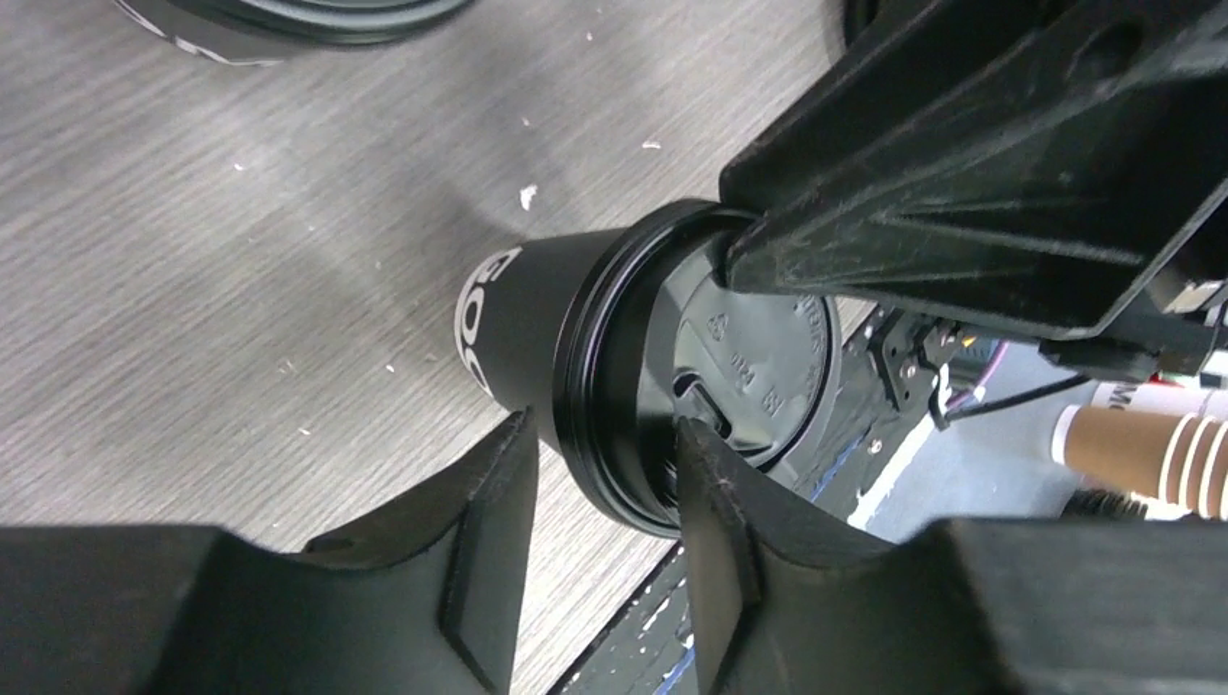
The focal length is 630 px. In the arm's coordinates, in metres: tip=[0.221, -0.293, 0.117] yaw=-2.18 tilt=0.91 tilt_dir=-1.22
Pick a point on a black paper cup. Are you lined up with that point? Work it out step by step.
Black paper cup: pixel (607, 336)
Where the gripper would land if lowered straight down: (603, 426)
Offset right in the image ≈ 0.000 m
Offset up in the image ≈ 0.022 m
Image right, in the arm's axes = (cos(yaw), sin(yaw)) = (cos(-2.18), sin(-2.18)) = (-0.572, -0.820)
Image up, in the arm's axes = (-sin(yaw), cos(yaw)) = (0.820, -0.572)
Move = offset right × image right + offset up × image up = 0.000 × (-0.572, -0.820) + 0.022 × (0.820, -0.572) = (0.018, -0.013) m
Goal = tip + move = (0.221, -0.293) + (0.018, -0.013) = (0.239, -0.306) m
Distance to move = √(0.018² + (-0.013)²) = 0.022 m
Lined up (within 0.02 m)? 0.022 ≥ 0.02, so no
